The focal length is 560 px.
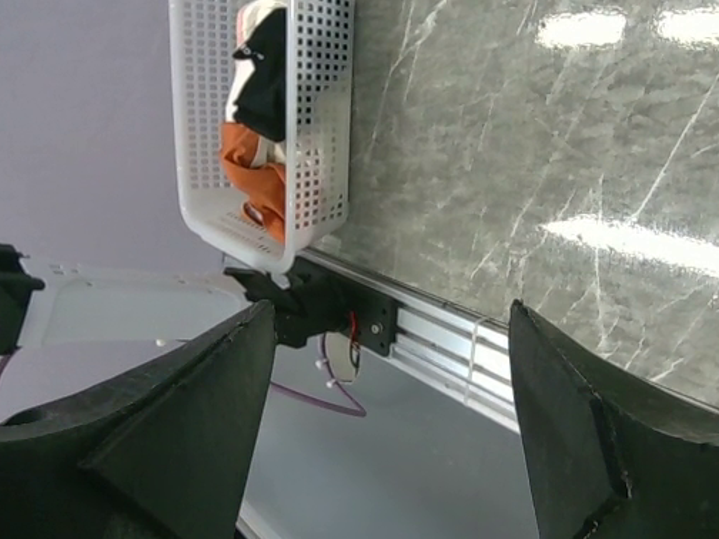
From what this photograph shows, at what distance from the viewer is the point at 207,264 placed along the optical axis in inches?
35.25

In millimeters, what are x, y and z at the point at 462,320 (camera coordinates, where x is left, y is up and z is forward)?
(-101, -49, 543)

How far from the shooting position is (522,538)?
53.5cm

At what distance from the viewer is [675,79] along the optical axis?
1.158 ft

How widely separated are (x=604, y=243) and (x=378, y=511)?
46.9 centimetres

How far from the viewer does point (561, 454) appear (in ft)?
0.305

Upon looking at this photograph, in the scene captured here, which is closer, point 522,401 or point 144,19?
point 522,401

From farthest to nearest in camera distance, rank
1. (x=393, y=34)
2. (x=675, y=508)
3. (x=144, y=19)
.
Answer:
(x=144, y=19) → (x=393, y=34) → (x=675, y=508)

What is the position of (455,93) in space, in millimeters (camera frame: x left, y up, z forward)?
(-88, 161, 499)

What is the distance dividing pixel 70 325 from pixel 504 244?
1.185 ft

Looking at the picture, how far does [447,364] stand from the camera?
570 mm

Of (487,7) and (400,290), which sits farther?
(400,290)

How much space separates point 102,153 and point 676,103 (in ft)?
2.246

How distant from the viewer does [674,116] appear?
0.358 meters

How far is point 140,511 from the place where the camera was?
8.1 centimetres

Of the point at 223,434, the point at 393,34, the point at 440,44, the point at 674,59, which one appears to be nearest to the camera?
the point at 223,434

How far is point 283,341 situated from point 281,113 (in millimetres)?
232

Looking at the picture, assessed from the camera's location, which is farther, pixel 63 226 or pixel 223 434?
pixel 63 226

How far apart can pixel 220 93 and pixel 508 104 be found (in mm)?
413

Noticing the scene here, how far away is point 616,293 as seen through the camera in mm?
416

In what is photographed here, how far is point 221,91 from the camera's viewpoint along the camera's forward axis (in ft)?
2.379

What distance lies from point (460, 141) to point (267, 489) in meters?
0.694

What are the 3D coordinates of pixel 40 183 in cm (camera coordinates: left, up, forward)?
(39.6, 10.8, 72.6)
